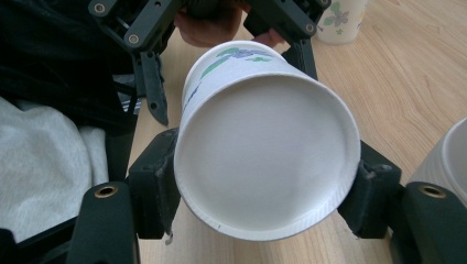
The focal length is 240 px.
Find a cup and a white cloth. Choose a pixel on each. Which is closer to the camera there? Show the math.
Cup: pixel (267, 158), depth ≈ 7.1 cm
White cloth: pixel (52, 153), depth ≈ 28.4 cm
Comparison: 7.1 < 28.4
Answer: cup
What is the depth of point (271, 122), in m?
0.07
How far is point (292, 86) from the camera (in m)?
0.07
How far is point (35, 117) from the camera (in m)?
0.31
